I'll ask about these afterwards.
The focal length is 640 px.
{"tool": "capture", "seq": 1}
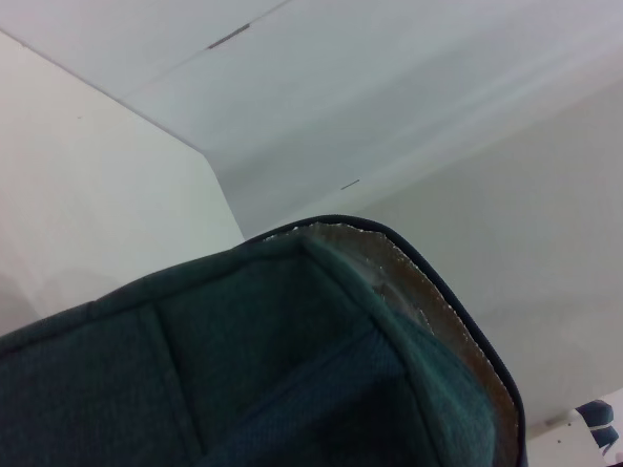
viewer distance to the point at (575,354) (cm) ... 140.4
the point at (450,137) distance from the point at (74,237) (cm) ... 91.6
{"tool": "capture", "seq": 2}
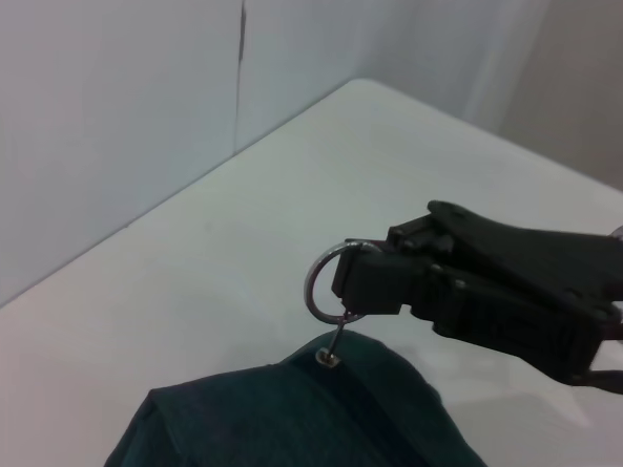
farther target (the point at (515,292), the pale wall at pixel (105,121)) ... pale wall at pixel (105,121)
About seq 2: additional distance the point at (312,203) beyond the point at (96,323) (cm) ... 12.6
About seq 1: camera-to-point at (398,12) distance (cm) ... 65.8
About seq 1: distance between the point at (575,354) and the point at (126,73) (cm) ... 118.6
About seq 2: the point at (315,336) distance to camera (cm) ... 46.6
